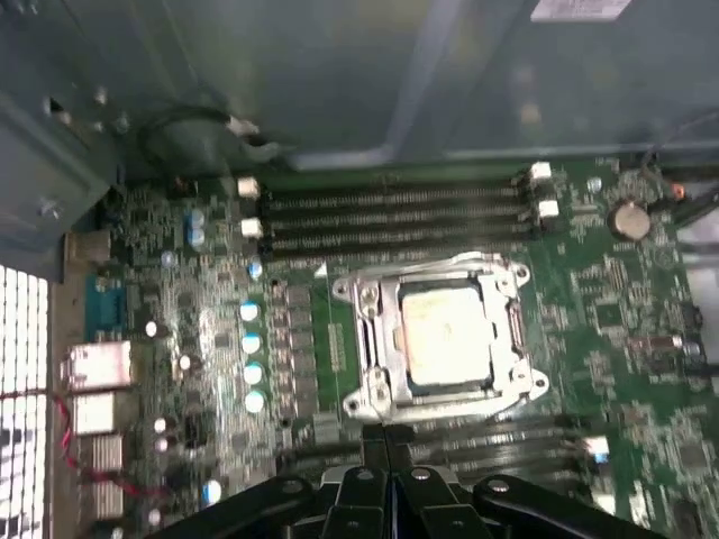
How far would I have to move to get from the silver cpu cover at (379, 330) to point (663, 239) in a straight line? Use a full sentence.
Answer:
The direct distance between the silver cpu cover at (379, 330) and point (663, 239) works out to 16.8 cm.
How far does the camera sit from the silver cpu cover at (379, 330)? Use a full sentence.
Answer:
The silver cpu cover at (379, 330) appears at a camera distance of 21.2 cm.
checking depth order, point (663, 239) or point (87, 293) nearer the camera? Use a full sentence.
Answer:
In the comparison between point (663, 239) and point (87, 293), the closer to the camera is point (87, 293).
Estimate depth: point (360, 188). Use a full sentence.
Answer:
The camera depth at point (360, 188) is 23.0 cm.
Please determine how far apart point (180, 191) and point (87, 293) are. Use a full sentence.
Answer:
The distance of point (180, 191) from point (87, 293) is about 6.4 cm.
